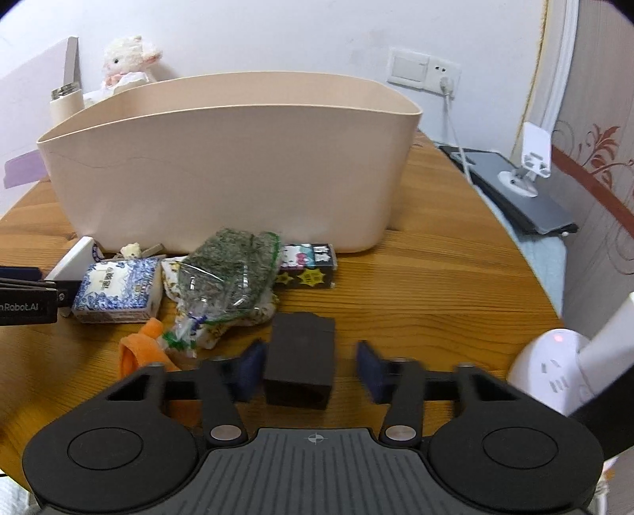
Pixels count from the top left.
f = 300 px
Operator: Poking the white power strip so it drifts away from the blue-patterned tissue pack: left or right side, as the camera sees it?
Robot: left
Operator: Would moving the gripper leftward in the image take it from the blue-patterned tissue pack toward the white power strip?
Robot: no
